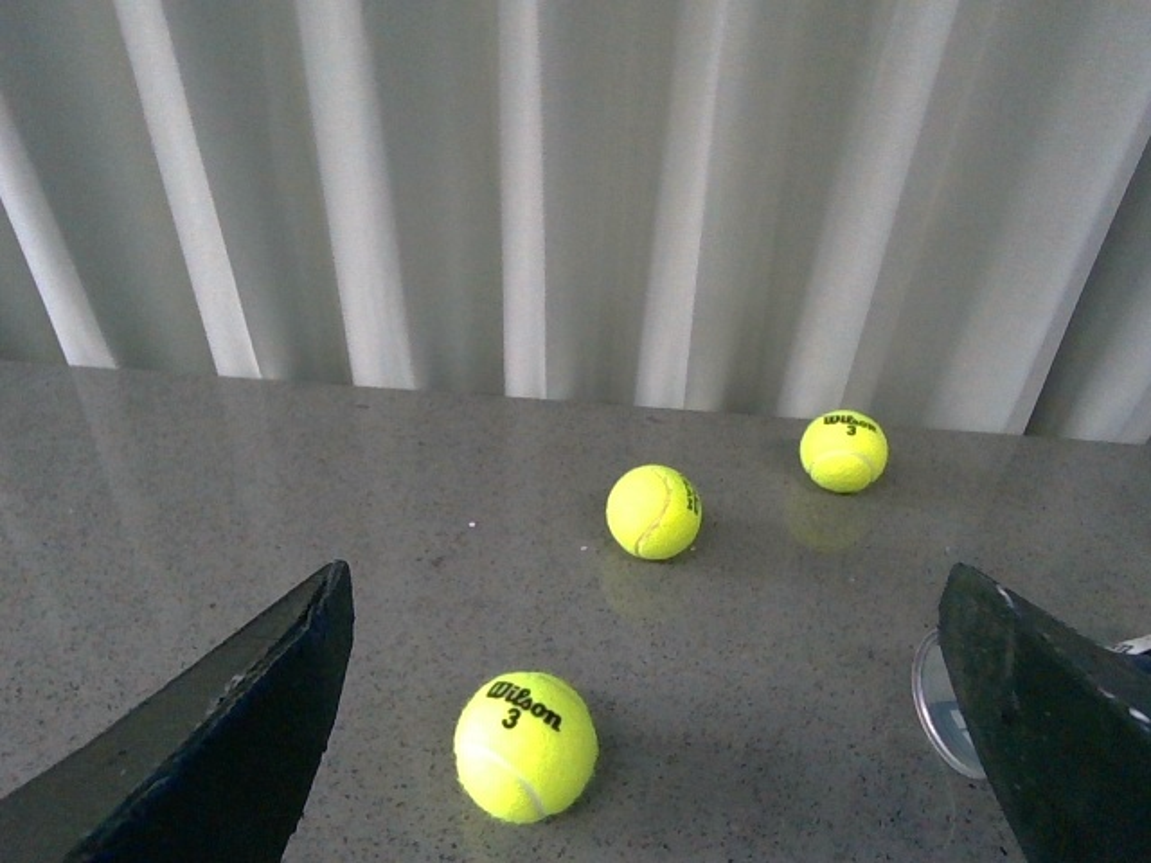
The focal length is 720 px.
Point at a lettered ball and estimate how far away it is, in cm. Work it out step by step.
Position in the image: (846, 441)
Opposite edges: (801, 451), (887, 451)
Size in the image = 887 - 801 = 86 px
True size ~ 6.7 cm
Depth = focal length * true size / size in the image = 720 * 6.7 / 86 = 56.1 cm
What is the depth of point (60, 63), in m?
0.591
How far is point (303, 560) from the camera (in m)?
0.496
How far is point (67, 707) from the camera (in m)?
0.384
